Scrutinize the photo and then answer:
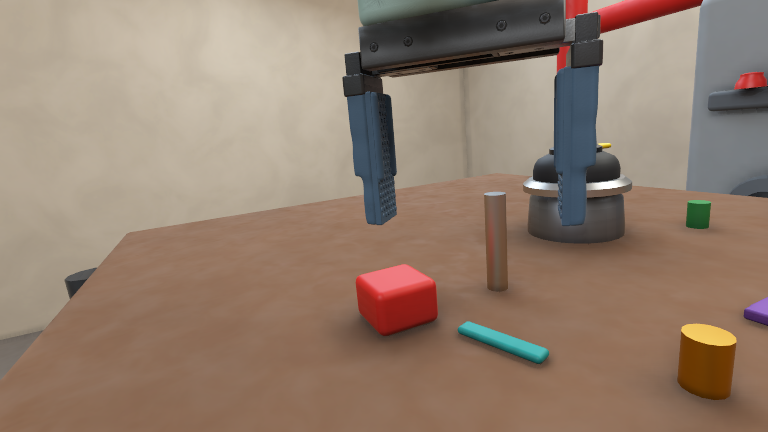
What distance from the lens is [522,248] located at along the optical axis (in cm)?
44.6

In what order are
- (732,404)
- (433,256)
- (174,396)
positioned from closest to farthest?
1. (732,404)
2. (174,396)
3. (433,256)

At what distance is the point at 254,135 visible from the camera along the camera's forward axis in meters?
2.553

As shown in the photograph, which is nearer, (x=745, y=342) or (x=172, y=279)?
(x=745, y=342)

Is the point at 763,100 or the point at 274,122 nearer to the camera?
the point at 763,100

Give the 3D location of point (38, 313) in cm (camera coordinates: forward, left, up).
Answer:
(222.6, 196.4, -55.4)

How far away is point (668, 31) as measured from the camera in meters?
1.762

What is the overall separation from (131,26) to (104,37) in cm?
15.2

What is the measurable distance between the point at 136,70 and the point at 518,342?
2.648m

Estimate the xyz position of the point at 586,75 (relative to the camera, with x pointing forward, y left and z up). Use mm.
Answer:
(175, -90, 63)

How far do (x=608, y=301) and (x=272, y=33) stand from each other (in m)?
2.668

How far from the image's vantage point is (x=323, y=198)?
2814 millimetres

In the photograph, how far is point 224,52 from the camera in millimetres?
2404

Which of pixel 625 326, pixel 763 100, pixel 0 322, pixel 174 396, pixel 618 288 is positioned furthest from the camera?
pixel 0 322

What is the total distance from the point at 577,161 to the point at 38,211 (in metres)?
2.799

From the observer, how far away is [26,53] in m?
2.028

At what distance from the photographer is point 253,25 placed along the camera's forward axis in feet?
8.027

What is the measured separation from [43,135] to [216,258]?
2318mm

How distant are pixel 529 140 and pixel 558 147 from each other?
2.632 meters

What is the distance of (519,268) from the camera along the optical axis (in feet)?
1.273

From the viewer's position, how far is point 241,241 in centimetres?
59.5

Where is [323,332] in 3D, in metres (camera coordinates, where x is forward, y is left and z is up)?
(0.298, 0.046, -0.089)

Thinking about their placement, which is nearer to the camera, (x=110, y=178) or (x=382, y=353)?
(x=382, y=353)
